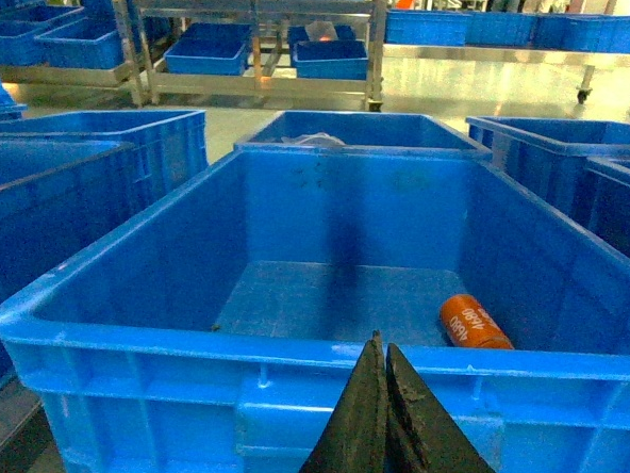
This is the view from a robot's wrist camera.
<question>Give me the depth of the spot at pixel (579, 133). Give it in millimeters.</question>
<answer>965 mm</answer>
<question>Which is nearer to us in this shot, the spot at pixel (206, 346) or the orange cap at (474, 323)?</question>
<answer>the spot at pixel (206, 346)</answer>
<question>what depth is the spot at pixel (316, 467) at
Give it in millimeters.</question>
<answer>62 mm</answer>
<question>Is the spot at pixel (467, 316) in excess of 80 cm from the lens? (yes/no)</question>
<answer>no</answer>
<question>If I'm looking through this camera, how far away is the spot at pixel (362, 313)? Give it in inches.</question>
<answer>19.3 in</answer>
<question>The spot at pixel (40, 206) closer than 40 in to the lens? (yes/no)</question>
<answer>yes</answer>
